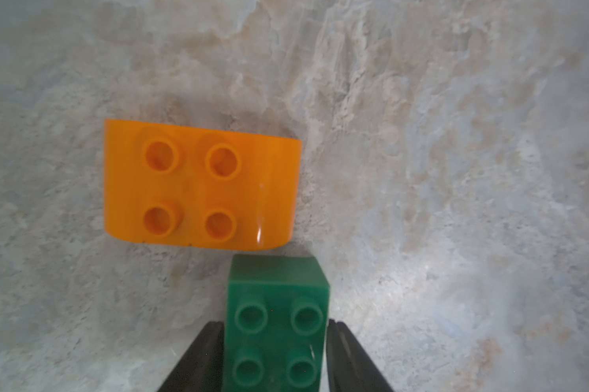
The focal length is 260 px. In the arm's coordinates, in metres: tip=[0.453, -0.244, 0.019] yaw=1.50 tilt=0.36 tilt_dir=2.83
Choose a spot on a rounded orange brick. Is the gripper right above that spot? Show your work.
Rounded orange brick: at (199, 183)
Going straight down, the gripper lands at: (277, 331)
Gap right in the image ≈ -0.022 m
Gap up in the image ≈ 0.053 m
Image right, in the arm's axes = (cos(yaw), sin(yaw)) = (cos(1.50), sin(1.50)) = (0.071, 0.997)
Image up, in the arm's axes = (-sin(yaw), cos(yaw)) = (-0.997, 0.071)
Move = gap right · image right + gap up · image up = -0.022 · (0.071, 0.997) + 0.053 · (-0.997, 0.071) = (-0.054, -0.018) m
Goal = tip + move = (0.453, -0.244) + (-0.054, -0.018) = (0.399, -0.262) m
Distance to move = √((-0.054)² + (-0.018)²) = 0.057 m
Lined up (within 0.02 m)? 0.057 ≥ 0.02, so no
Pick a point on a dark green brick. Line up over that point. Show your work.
Dark green brick: at (277, 301)
Going straight down, the gripper lands at: (277, 331)
Gap right in the image ≈ -0.001 m
Gap up in the image ≈ 0.020 m
Image right, in the arm's axes = (cos(yaw), sin(yaw)) = (cos(1.50), sin(1.50)) = (0.071, 0.997)
Image up, in the arm's axes = (-sin(yaw), cos(yaw)) = (-0.997, 0.071)
Move = gap right · image right + gap up · image up = -0.001 · (0.071, 0.997) + 0.020 · (-0.997, 0.071) = (-0.020, 0.000) m
Goal = tip + move = (0.453, -0.244) + (-0.020, 0.000) = (0.433, -0.244) m
Distance to move = √((-0.020)² + 0.000²) = 0.02000 m
Lined up to begin with (within 0.02 m)? 0.02000 ≥ 0.02, so no
